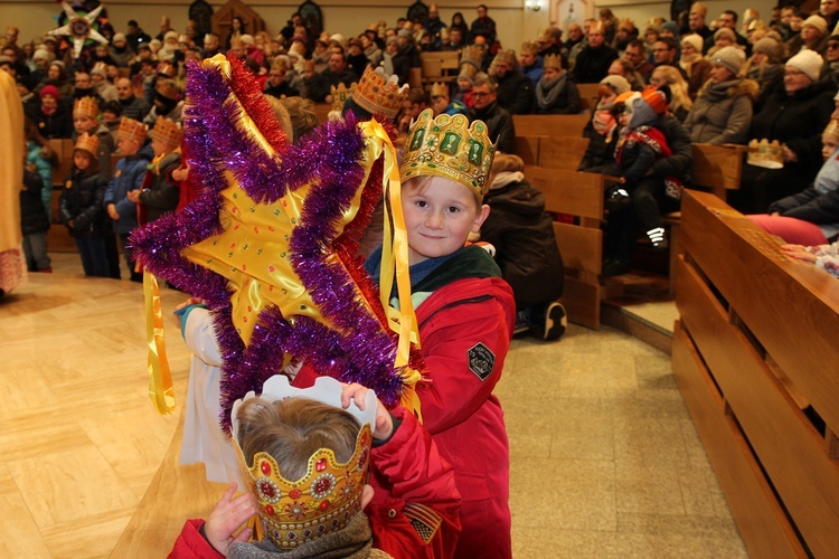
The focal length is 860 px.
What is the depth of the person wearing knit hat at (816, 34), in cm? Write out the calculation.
Edge pixels: (817, 14), (817, 52)
Real span ≈ 28.4 cm
Apparent span = 52 − 14 = 38 px
Distance = focal length × real span ÷ apparent span = 860 × 28.4 ÷ 38 = 642.7 cm
